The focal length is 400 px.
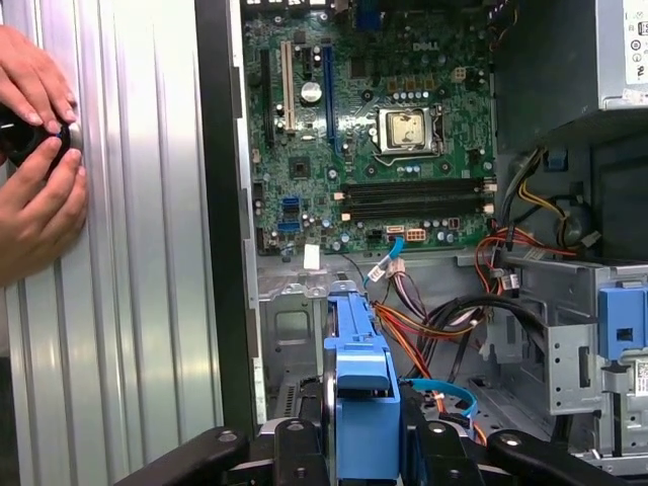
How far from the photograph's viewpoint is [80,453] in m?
0.430

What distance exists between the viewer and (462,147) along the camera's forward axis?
407mm

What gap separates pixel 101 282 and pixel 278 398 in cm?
22.4

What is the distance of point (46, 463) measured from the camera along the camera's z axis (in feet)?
1.409

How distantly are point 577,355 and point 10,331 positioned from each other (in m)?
0.528

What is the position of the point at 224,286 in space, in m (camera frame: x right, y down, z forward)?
(-0.062, 0.024, 0.250)

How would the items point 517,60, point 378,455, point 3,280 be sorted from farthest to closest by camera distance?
point 3,280, point 517,60, point 378,455

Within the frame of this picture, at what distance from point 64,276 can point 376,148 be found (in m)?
0.354

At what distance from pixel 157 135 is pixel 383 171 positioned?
238 millimetres

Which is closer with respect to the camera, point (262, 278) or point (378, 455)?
point (378, 455)

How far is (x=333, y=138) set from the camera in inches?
15.62

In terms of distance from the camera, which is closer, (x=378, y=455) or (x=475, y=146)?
(x=378, y=455)

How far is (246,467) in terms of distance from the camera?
0.324ft

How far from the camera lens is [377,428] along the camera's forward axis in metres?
0.128

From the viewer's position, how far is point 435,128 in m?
0.402

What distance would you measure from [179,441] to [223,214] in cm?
31.3

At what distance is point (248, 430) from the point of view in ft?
0.835

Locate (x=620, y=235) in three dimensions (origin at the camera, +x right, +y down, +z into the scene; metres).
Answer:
(0.284, -0.012, 0.379)

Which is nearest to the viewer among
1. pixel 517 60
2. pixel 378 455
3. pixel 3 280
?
pixel 378 455

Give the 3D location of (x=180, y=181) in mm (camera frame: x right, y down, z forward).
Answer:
(-150, -70, 419)

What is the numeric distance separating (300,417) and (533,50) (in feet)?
1.180

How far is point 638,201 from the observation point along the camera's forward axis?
0.356 meters

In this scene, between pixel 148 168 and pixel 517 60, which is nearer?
pixel 517 60
